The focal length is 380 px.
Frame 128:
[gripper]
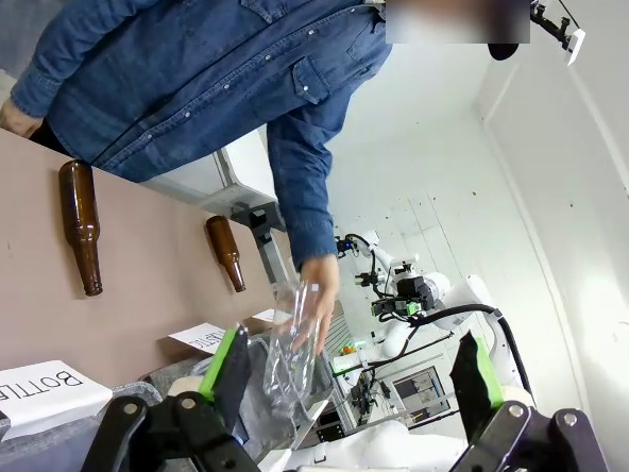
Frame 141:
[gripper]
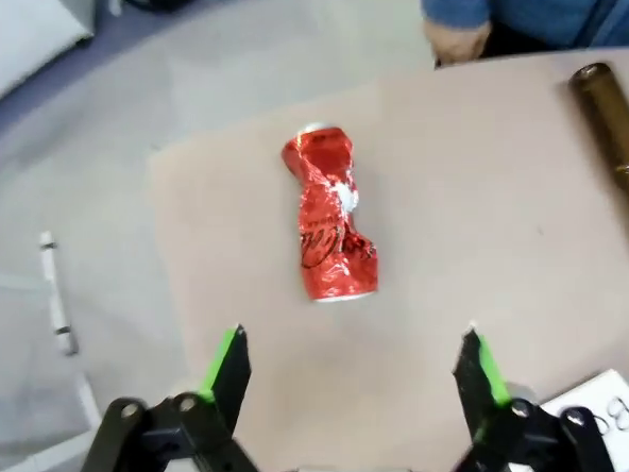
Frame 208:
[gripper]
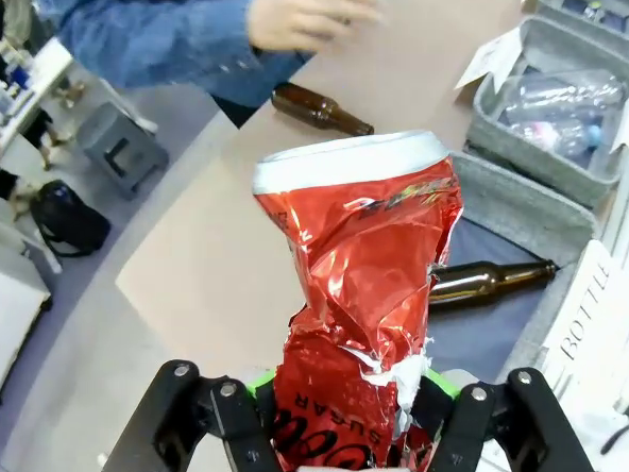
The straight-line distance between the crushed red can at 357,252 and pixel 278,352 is 41.5 cm.
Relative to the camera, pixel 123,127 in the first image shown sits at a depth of 54.1 cm.
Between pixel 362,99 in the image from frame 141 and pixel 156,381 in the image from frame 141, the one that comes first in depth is pixel 362,99 in the image from frame 141.
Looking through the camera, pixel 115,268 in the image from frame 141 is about 127.1 cm away.
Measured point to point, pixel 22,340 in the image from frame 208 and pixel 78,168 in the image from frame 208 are 123.8 cm apart.
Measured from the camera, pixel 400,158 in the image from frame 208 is 11.0 cm away.
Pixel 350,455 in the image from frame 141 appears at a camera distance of 26.9 cm.
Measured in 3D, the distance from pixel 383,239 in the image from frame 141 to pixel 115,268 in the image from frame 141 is 125.1 cm.
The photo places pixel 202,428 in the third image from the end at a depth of 8.5 cm.
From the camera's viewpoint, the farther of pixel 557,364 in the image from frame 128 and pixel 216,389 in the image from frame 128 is pixel 557,364 in the image from frame 128.
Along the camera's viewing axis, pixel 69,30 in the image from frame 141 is 141.2 cm out.
